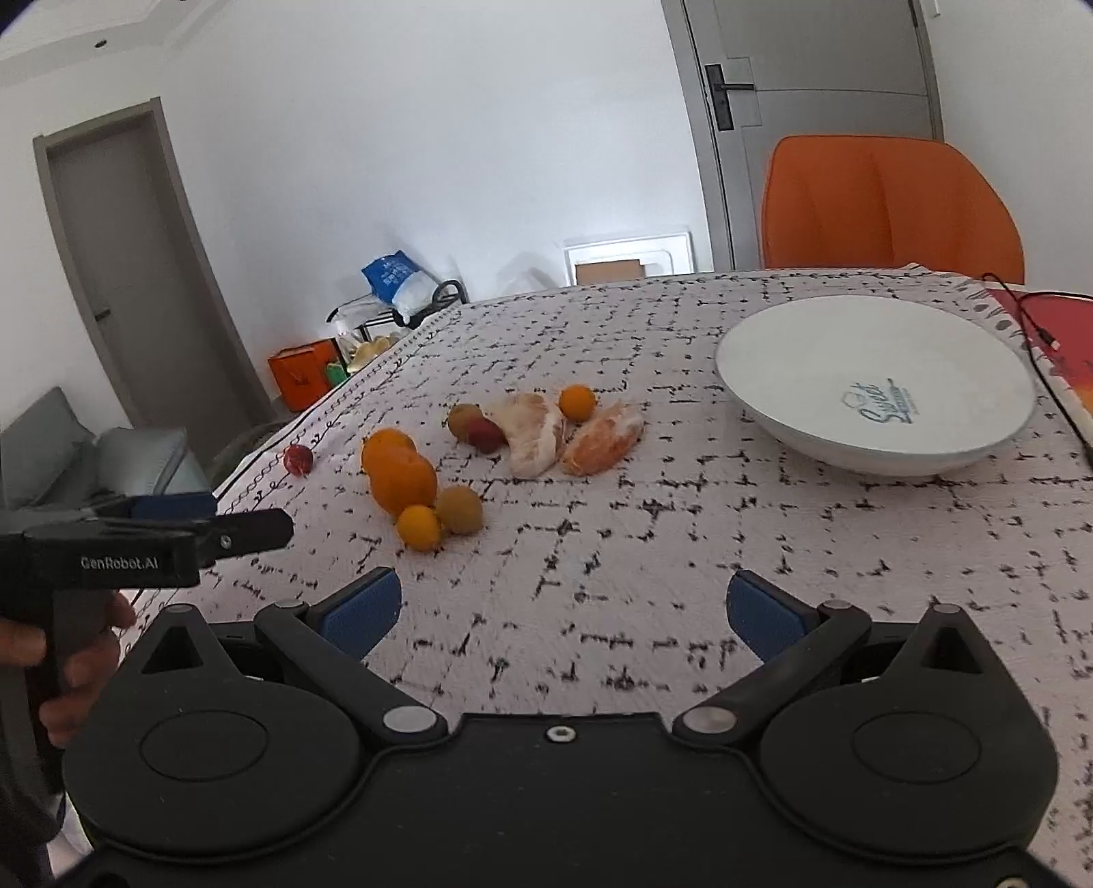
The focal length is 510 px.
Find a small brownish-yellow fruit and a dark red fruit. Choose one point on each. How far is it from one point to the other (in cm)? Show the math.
Small brownish-yellow fruit: at (457, 504), depth ≈ 27.1 cm
Dark red fruit: at (298, 458), depth ≈ 37.2 cm
Difference across the image ≈ 15.7 cm
Depth difference = 37.2 - 27.1 = 10.1 cm
Distance = sqrt(difference across the image^2 + depth difference^2) = sqrt(15.7^2 + 10.1^2) = 18.7 cm
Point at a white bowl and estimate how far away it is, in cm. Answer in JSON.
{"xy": [867, 383], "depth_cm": 29.4}
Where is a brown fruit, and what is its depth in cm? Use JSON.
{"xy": [483, 436], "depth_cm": 33.4}
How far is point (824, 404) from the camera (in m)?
0.286
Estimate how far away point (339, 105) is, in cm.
166.1
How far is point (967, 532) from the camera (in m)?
0.183
